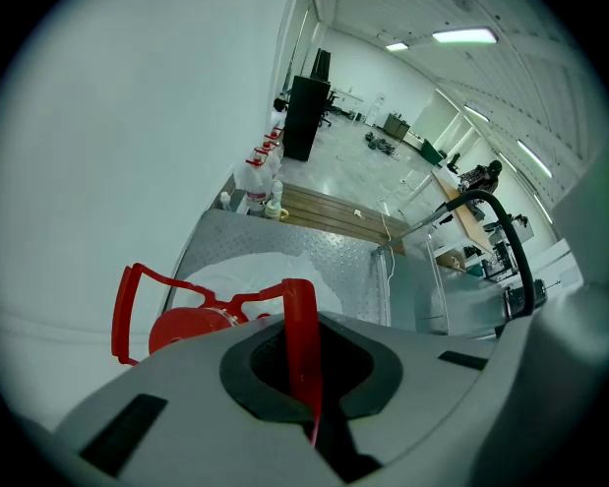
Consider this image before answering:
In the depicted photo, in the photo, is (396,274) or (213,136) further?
(396,274)

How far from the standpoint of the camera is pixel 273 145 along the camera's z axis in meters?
1.19

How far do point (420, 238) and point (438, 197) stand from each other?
147.99 inches

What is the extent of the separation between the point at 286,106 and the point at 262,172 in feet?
5.85

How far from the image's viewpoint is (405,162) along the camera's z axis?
3.26 metres

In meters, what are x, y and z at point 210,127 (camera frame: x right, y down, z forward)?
(-0.452, -0.554, 0.525)

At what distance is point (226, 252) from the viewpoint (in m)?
0.66

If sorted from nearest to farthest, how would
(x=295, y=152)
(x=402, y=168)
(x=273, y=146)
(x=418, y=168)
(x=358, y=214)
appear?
(x=273, y=146) < (x=358, y=214) < (x=295, y=152) < (x=402, y=168) < (x=418, y=168)

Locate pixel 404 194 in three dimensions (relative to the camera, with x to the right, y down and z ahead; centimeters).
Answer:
(182.9, -89.1, 232.6)

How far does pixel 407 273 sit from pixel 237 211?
1432mm

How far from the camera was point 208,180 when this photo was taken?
27.10 inches

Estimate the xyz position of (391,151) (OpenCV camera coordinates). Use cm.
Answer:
(221.8, -236.1, 310.2)

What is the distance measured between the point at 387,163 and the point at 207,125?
3.46 meters

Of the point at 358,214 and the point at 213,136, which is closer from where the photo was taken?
the point at 213,136

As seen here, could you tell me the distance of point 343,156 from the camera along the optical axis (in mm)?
2366

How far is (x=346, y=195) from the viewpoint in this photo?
182.2 centimetres

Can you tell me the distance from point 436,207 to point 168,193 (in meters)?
4.00

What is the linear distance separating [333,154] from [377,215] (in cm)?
141.4

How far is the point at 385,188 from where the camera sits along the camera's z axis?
2209 mm

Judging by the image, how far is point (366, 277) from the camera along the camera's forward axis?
781 mm

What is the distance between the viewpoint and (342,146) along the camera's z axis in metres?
2.62

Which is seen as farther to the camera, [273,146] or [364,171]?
[364,171]

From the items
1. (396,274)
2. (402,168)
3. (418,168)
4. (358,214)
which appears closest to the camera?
(396,274)
